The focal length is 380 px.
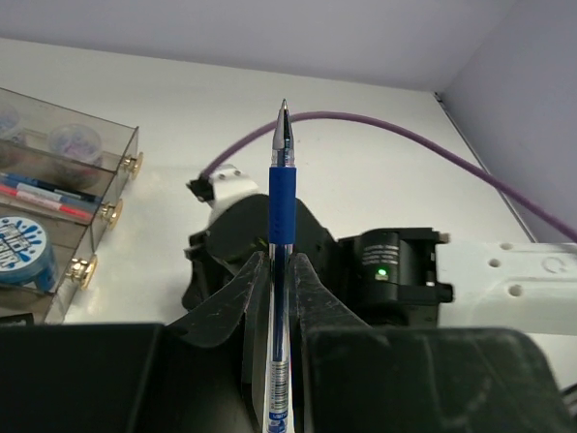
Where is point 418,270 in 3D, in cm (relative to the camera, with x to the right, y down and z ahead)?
(9.1, 3.8, 26.3)

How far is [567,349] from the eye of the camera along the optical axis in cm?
62.0

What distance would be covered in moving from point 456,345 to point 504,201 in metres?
0.90

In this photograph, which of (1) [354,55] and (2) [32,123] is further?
(1) [354,55]

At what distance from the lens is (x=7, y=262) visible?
342 millimetres

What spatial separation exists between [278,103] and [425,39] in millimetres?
400

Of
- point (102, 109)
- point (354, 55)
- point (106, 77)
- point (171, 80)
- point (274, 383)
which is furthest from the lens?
point (354, 55)

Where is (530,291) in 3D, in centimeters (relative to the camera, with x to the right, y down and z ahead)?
(15.1, 4.6, 23.1)

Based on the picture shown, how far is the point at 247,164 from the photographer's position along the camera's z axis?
0.61 metres

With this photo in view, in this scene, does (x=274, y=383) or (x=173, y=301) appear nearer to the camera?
(x=274, y=383)

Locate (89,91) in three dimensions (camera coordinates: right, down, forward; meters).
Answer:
(-0.305, -0.191, 0.582)

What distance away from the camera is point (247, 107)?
2.267 feet

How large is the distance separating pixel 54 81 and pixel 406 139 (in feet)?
2.16

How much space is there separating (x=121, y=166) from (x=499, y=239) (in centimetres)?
67.6

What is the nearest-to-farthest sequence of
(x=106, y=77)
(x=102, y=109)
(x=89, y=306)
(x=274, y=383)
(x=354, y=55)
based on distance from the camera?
(x=274, y=383), (x=89, y=306), (x=102, y=109), (x=106, y=77), (x=354, y=55)

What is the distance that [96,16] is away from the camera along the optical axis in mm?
620

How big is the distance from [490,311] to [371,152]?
0.53 meters

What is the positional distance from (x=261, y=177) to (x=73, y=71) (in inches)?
13.34

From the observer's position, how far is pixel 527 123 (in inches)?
32.46

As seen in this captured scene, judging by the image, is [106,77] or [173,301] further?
[106,77]

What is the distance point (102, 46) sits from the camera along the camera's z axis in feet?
2.17

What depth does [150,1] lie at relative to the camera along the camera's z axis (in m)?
0.62

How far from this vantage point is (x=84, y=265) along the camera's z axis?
0.40 m
